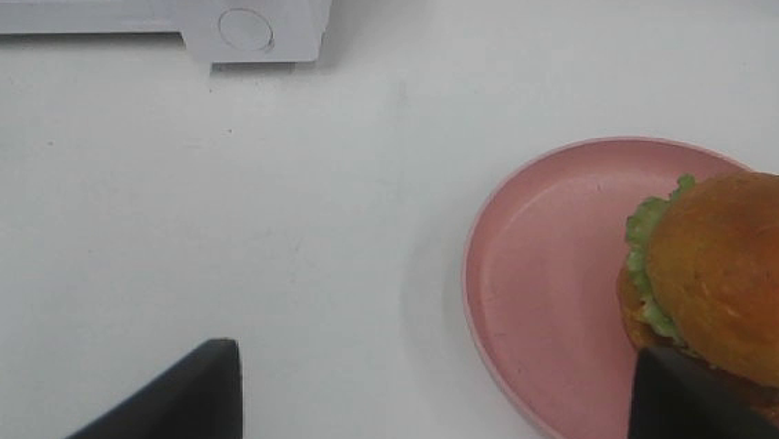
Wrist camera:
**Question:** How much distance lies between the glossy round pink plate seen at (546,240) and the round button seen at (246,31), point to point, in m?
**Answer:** It's about 0.250 m.

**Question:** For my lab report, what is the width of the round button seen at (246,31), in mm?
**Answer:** About 34 mm across.

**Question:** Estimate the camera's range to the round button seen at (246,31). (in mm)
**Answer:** Roughly 475 mm.

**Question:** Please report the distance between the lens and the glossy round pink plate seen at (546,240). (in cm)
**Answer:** It's about 41.8 cm away.

